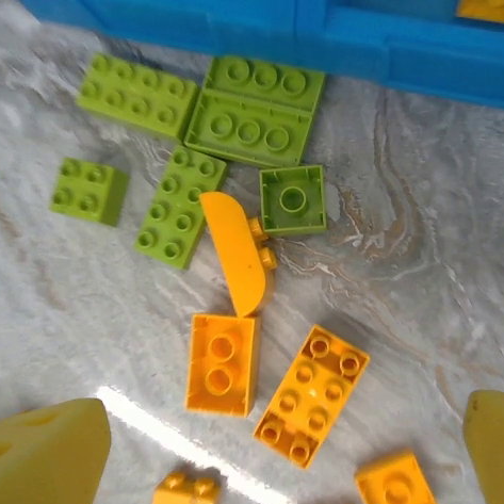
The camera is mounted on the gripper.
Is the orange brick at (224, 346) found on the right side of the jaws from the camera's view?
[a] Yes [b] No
[b]
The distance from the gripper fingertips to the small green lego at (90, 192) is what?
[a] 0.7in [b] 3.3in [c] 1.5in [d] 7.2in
[d]
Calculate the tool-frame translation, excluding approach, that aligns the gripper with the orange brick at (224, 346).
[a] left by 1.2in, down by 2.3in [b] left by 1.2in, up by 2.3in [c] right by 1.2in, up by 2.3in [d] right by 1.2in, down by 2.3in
[a]
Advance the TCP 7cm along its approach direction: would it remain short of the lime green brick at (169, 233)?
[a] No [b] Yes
[b]
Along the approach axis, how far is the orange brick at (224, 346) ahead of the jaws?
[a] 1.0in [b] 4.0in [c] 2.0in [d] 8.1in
[b]
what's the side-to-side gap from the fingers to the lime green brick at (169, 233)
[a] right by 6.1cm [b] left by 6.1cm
[b]
